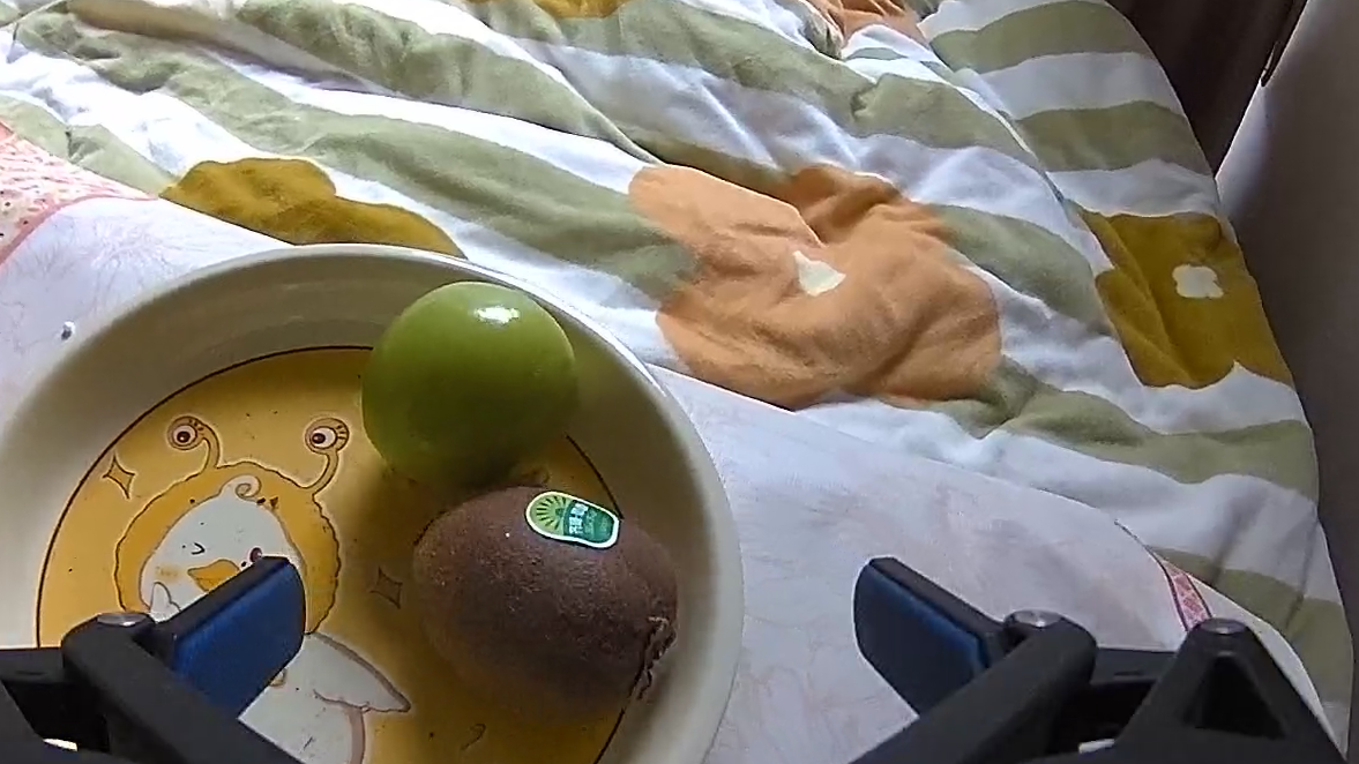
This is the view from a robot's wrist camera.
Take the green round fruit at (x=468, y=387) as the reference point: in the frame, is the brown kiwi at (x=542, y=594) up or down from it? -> down
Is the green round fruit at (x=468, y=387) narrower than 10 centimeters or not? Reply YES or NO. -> YES
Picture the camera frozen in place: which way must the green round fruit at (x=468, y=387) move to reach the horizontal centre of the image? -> right
